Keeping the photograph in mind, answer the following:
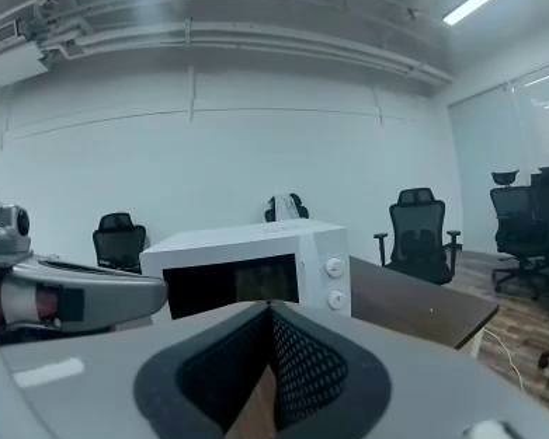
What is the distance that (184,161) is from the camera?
2002 millimetres

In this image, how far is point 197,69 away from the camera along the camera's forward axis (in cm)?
196.8

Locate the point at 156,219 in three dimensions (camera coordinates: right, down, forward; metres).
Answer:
(-1.181, 0.013, 1.967)

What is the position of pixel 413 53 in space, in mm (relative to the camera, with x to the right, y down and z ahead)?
(2248, -2603, 2450)

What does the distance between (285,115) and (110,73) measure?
6.960 feet

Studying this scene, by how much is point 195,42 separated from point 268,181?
1.618m

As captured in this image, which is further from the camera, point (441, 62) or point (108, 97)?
point (441, 62)

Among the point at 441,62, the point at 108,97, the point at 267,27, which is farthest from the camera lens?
the point at 441,62

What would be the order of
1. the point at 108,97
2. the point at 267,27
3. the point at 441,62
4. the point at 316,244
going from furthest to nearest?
the point at 441,62 > the point at 108,97 > the point at 267,27 > the point at 316,244

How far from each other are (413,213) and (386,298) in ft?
5.032

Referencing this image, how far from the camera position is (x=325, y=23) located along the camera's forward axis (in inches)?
82.89

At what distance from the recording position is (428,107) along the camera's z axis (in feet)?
9.148

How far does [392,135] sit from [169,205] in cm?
296.5

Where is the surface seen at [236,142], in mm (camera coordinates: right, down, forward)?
(-401, -812, 2122)

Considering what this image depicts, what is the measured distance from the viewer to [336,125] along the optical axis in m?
2.405

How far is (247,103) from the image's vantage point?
213.3 centimetres

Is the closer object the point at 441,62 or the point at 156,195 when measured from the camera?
the point at 156,195

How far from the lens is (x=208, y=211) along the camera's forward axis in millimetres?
2086

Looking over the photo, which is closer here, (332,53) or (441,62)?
(332,53)

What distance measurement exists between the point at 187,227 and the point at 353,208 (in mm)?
1888

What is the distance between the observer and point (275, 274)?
447 mm

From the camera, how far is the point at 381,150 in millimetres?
2562

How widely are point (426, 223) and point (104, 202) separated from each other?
3100 mm
